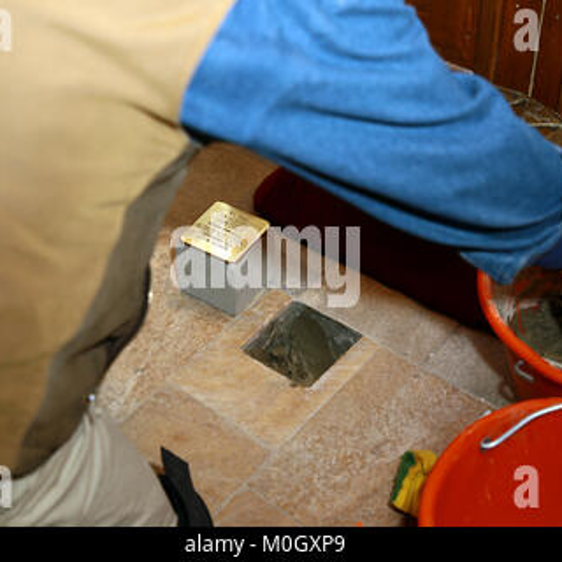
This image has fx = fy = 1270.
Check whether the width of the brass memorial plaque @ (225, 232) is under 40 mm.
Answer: Nope.
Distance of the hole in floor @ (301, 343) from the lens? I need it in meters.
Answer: About 1.622 m.
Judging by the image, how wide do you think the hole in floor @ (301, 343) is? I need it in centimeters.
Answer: About 10.6 cm.
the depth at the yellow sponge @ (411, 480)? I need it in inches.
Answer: About 56.0 in.
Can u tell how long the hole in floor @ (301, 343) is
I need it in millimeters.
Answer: About 151 mm.
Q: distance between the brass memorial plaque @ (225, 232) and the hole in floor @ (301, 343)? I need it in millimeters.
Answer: About 171 mm.
